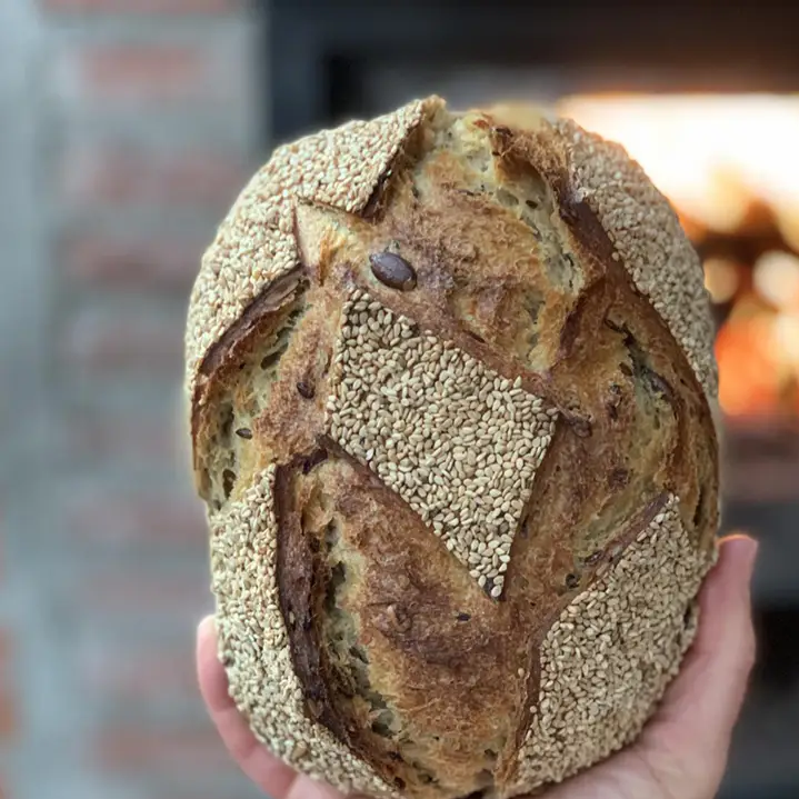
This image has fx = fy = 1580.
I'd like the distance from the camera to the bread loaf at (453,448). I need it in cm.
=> The bread loaf at (453,448) sits about 49.7 centimetres away.
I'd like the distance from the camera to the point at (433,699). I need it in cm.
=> The point at (433,699) sits about 50.9 centimetres away.
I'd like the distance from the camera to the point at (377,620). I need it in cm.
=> The point at (377,620) sits about 50.4 centimetres away.
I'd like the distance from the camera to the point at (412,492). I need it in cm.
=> The point at (412,492) sits about 49.7 centimetres away.
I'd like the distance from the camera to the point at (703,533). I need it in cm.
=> The point at (703,533) sits about 53.9 centimetres away.
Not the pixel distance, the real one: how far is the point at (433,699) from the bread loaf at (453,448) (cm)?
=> The distance is about 8.2 centimetres.
